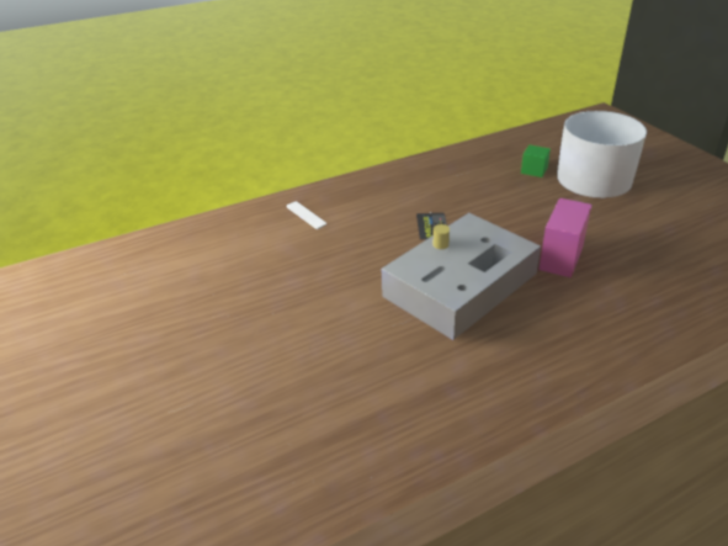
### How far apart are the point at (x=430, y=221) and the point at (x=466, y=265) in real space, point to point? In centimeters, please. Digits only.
22

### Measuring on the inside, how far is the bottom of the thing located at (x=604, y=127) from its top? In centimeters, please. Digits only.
11

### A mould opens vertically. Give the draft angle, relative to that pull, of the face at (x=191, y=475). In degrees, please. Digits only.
90

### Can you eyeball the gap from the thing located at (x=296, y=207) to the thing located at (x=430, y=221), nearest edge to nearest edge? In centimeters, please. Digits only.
17

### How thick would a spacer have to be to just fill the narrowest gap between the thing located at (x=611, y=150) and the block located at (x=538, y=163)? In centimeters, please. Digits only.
2

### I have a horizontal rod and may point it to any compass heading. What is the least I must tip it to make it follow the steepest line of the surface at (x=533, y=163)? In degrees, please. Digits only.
89

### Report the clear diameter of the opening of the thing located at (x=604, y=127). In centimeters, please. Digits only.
15

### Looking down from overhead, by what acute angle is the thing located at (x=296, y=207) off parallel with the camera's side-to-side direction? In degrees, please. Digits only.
52

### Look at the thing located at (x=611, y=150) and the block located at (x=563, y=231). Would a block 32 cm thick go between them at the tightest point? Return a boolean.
False

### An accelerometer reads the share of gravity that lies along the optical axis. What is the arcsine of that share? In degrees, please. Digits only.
38

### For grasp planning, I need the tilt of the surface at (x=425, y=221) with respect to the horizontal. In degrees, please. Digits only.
0

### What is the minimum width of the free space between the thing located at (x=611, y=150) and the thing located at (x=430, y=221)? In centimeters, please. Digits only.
26

